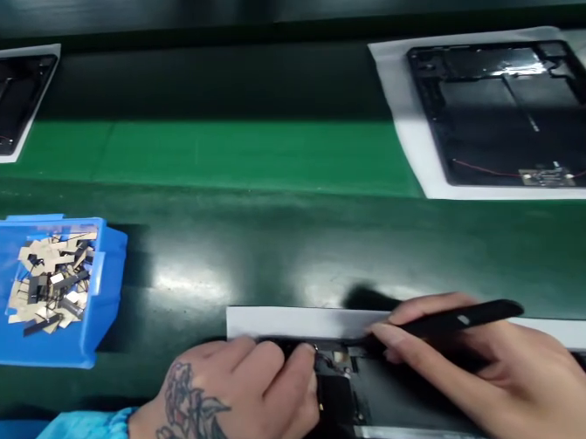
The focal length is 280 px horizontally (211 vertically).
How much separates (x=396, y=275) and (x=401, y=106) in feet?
0.775

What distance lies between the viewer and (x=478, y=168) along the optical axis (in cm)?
32.9

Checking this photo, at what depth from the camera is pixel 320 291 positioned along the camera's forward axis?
0.263m

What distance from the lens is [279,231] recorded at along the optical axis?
0.894 ft

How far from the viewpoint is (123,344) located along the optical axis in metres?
0.220

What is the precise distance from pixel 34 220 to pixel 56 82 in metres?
0.348

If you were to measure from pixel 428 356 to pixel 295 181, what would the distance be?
19.1 centimetres

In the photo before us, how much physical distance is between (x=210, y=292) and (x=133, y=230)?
10.6 centimetres

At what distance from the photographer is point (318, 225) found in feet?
0.921

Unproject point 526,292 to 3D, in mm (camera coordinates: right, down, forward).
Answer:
(162, 67, 288)

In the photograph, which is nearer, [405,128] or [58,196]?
[58,196]

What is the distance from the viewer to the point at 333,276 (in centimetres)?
26.7

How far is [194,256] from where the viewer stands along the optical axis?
251 millimetres

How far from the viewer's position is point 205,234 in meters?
0.260

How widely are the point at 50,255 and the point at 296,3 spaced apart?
42.48 inches

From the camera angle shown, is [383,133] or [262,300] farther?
[383,133]

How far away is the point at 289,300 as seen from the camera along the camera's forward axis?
10.13 inches

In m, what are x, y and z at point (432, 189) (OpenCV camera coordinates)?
(0.121, -0.040, 0.313)

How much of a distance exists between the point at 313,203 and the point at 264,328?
0.491ft

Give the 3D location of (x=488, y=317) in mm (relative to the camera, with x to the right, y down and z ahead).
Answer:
(93, 64, 195)
